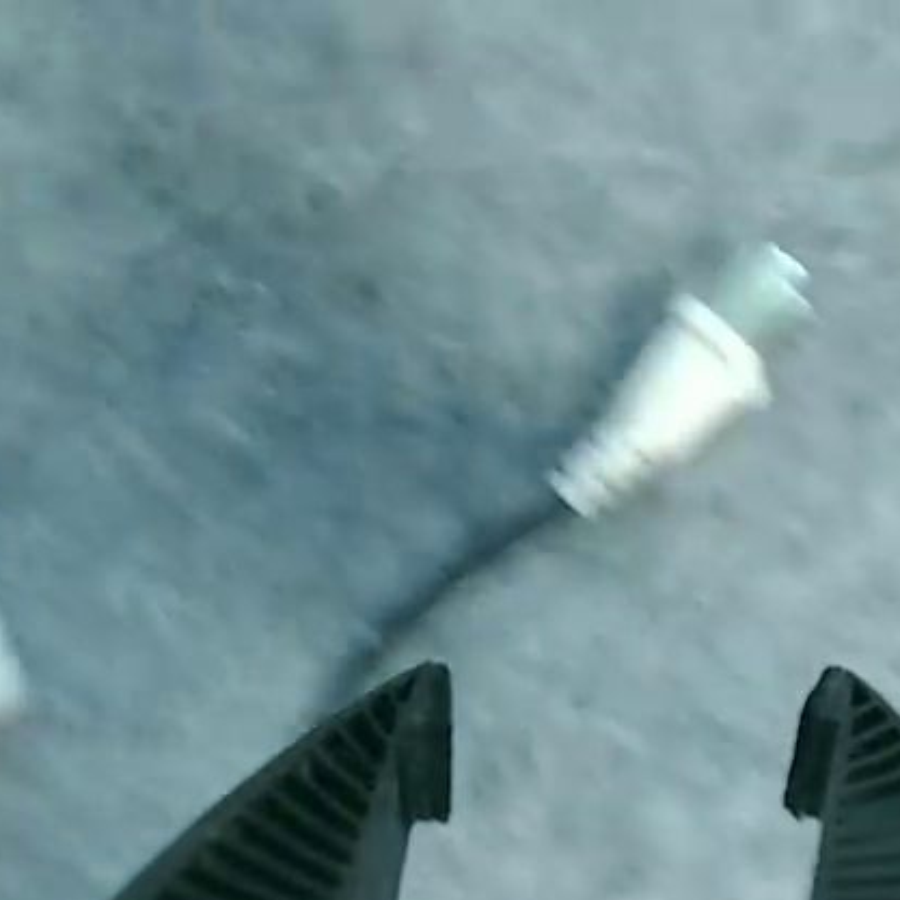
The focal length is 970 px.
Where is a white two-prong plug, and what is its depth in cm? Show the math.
Pixel: (687, 389)
Endpoints: (610, 508), (785, 254)
Apparent size = sqrt((785 - 610)^2 + (508 - 254)^2) = 308 px
Actual size: about 5.6 cm
Depth = focal length * actual size / apparent size = 970 * 5.6 / 308 = 17.6 cm
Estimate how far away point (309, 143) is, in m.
0.18
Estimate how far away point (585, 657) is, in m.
0.17
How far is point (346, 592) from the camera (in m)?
0.18
